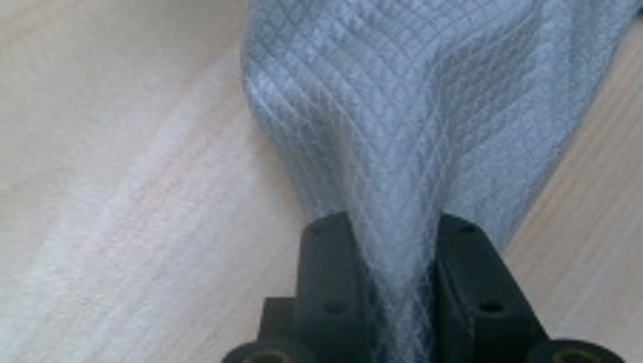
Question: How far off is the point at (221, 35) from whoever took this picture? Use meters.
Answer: 0.132 meters

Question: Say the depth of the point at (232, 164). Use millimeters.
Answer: 125 millimeters

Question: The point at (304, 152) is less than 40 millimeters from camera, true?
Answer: no

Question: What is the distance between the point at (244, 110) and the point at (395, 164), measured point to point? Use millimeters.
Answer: 51 millimeters

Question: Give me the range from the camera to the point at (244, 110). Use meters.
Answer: 0.128 meters

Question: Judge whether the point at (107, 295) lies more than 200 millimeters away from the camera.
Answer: no

